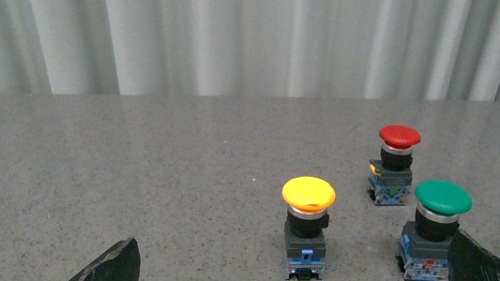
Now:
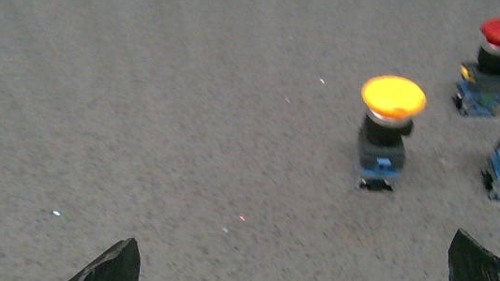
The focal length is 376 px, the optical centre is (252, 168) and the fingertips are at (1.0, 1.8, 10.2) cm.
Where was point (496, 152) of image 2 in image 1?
[403, 237]
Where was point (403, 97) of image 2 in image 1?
[316, 194]
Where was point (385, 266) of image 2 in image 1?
out of view
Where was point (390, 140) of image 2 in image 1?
[312, 232]
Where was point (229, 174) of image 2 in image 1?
[165, 273]
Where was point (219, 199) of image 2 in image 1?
out of view
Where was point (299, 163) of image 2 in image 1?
[233, 258]
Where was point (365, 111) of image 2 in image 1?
[287, 207]
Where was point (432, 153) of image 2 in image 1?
[353, 241]
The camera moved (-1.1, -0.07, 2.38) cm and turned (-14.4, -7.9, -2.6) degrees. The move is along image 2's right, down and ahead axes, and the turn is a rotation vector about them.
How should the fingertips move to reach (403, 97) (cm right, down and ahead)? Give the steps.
Same point in image 1: (316, 194)
Lens distortion: small
Corrected for the turn = (316, 194) rotated by (14.4, 7.9, 2.6) degrees = (373, 102)
Shift in x = 373 − 403 = -30 px
Pixels from centre = 373 − 252 = 121 px
Depth = (focal length × move right − pixels from centre × move ahead) ÷ shift = (376 × (-1.1) − 121 × 2.38) ÷ (-30) = (-413.6 − 287.98) ÷ (-30) = -701.58 ÷ (-30) = 23.4 cm
Right of the camera = (x − centre x) × depth ÷ focal length = (403 − 252) × 23.4 ÷ 376 = 9.4 cm
Down from the camera = (y − centre y) × depth ÷ focal length = (97 − 168) × 23.4 ÷ 376 = -4.4 cm
From the fingertips = (right, down, depth) − fingertips = (9.4, -4.4, 23.4) − (1.0, 1.8, 10.2) = (8.4, -6.2, 13.2) cm
Between the fingers? no
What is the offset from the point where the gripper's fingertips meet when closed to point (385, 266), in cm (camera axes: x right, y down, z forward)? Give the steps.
Same point in image 1: out of view, so can't triangulate
Estimated depth ≈ 22.8 cm
Right of the camera = (x − centre x) × depth ÷ focal length = (385 − 252) × 22.8 ÷ 376 = 8.1 cm
Down from the camera = (y − centre y) × depth ÷ focal length = (266 − 168) × 22.8 ÷ 376 = 5.9 cm
From the fingertips = (right, down, depth) − fingertips = (8.1, 5.9, 22.8) − (1.0, 1.8, 10.2) = (7.1, 4.1, 12.6) cm
Between the fingers? no
